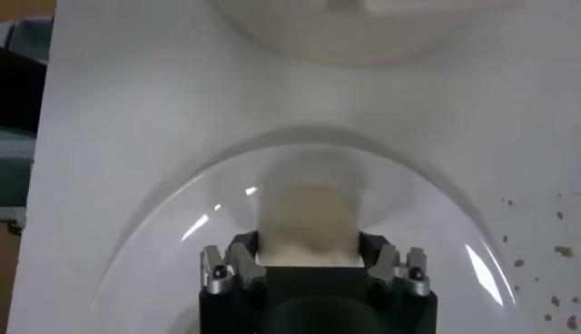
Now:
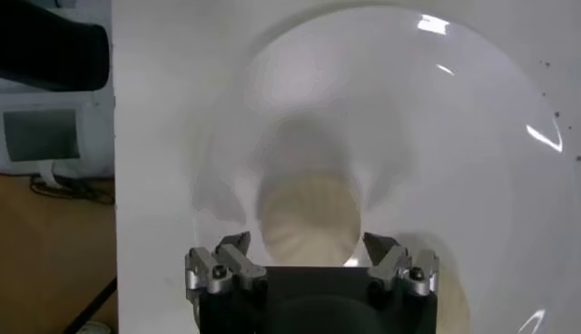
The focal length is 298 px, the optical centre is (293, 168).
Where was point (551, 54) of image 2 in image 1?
[514, 190]
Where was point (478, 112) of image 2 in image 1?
[428, 255]
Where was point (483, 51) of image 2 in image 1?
[431, 194]
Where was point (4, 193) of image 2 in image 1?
out of view
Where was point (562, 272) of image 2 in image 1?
out of view
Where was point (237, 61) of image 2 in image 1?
[164, 182]
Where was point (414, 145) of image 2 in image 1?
hidden
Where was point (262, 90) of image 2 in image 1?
[182, 223]
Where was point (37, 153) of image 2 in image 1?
[16, 200]
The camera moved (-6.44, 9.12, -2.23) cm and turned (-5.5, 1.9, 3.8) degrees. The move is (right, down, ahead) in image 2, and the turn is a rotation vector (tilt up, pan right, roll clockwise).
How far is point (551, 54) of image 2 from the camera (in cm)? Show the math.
Match in image 1: (514, 190)
Lens distortion: small
Corrected for the turn = (514, 190) rotated by (5.5, -1.9, -3.8) degrees = (499, 147)
Shift in y = 147 - 54 = 93 px
Pixels from centre = 147 - 168 = -21 px
Depth = (focal length * move down - pixels from centre * move ahead) / shift = (298 * 9.12 - (-21) * (-2.23)) / 93 = (2717.76 - 46.83) / 93 = 2670.93 / 93 = 28.7 cm
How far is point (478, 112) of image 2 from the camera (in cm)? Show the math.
Match in image 1: (428, 255)
Lens distortion: small
Corrected for the turn = (428, 255) rotated by (5.5, -1.9, -3.8) degrees = (418, 215)
Shift in y = 215 - 112 = 103 px
Pixels from centre = 215 - 168 = 47 px
Depth = (focal length * move down - pixels from centre * move ahead) / shift = (298 * 9.12 - 47 * (-2.23)) / 103 = (2717.76 - (-104.81)) / 103 = 2822.57 / 103 = 27.4 cm
